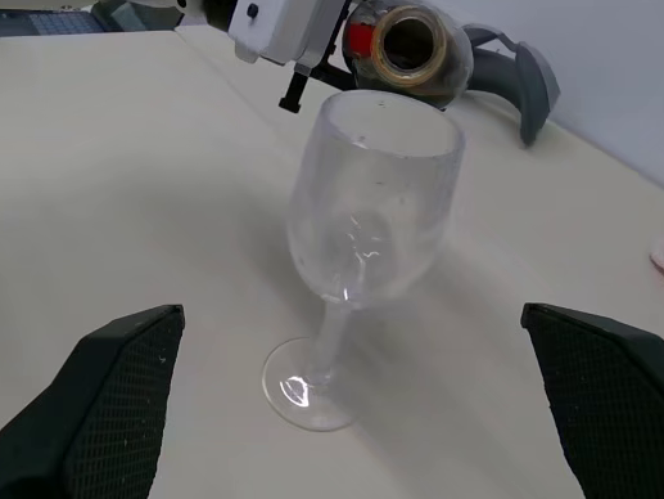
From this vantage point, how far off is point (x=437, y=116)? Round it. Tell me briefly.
Looking through the camera, point (x=437, y=116) is about 22 centimeters away.
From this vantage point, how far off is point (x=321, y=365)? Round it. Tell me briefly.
Looking through the camera, point (x=321, y=365) is about 30 centimeters away.
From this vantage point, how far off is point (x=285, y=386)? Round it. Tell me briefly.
Looking through the camera, point (x=285, y=386) is about 30 centimeters away.
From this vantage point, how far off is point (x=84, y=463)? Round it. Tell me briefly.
Looking through the camera, point (x=84, y=463) is about 6 centimeters away.
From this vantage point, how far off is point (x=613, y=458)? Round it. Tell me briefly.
Looking through the camera, point (x=613, y=458) is about 8 centimeters away.
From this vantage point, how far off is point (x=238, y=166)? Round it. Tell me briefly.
Looking through the camera, point (x=238, y=166) is about 46 centimeters away.
